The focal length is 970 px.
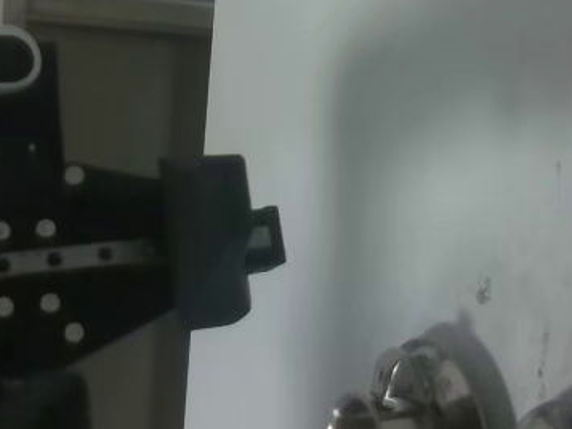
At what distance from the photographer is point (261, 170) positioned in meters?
0.63

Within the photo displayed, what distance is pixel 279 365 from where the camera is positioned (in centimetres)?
58.3

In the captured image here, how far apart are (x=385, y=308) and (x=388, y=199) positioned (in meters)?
0.05

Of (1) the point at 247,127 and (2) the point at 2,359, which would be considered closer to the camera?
(2) the point at 2,359

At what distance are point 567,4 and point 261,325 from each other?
0.34m

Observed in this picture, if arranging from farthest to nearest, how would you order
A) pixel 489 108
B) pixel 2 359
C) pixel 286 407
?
pixel 286 407
pixel 489 108
pixel 2 359

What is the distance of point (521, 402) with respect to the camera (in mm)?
353

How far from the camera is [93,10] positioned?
1503 mm

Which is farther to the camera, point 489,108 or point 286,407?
point 286,407

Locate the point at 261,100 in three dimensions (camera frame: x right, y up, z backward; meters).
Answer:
(-0.016, 0.075, -0.632)

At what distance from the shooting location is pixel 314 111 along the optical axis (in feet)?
1.78

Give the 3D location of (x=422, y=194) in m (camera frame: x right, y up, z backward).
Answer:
(0.060, 0.009, -0.426)

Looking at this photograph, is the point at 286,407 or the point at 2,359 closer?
the point at 2,359

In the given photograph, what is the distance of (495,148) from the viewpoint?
1.220ft

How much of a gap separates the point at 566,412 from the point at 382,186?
0.18 meters

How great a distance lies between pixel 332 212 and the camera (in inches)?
20.39

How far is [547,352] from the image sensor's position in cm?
33.9

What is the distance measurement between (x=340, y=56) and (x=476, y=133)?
14.5cm

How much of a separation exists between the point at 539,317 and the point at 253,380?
0.31 metres

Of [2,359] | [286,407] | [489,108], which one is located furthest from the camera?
[286,407]

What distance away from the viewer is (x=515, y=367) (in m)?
0.36

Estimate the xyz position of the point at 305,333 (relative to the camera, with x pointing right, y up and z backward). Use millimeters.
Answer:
(11, -66, -548)

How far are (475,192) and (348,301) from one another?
5.05 inches
